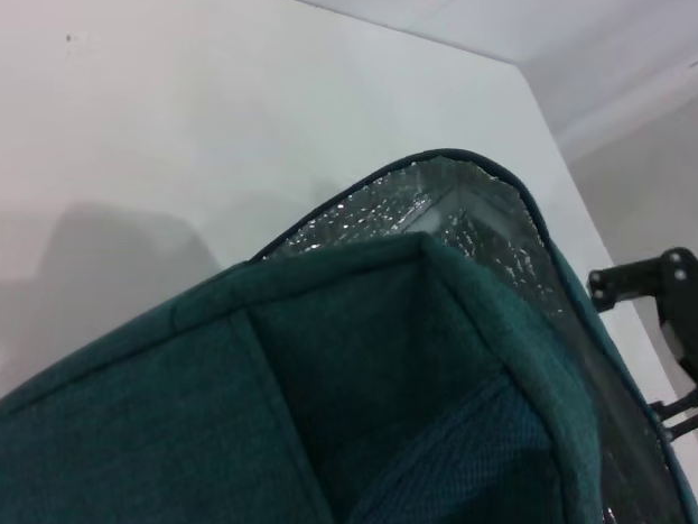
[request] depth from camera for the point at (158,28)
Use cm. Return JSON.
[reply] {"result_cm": 40.4}
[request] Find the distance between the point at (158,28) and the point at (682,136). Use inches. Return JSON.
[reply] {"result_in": 54.5}
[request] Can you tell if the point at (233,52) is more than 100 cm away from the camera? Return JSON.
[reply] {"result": false}
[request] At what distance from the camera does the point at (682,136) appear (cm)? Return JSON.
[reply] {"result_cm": 150.0}
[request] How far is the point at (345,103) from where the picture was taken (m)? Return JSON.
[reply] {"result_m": 0.524}
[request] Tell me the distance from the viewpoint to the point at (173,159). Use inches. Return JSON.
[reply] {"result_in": 14.7}
